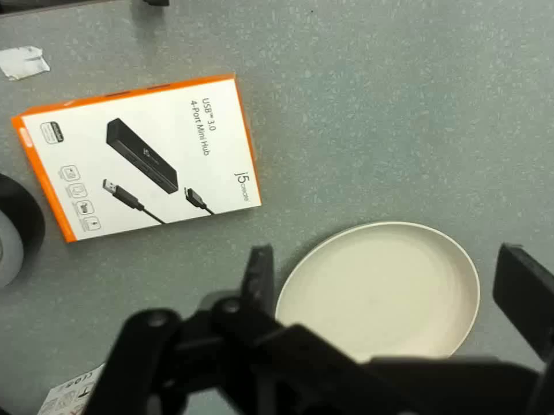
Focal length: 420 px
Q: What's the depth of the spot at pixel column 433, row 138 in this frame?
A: approx. 17.8 inches
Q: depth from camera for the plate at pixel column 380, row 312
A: approx. 21.2 inches
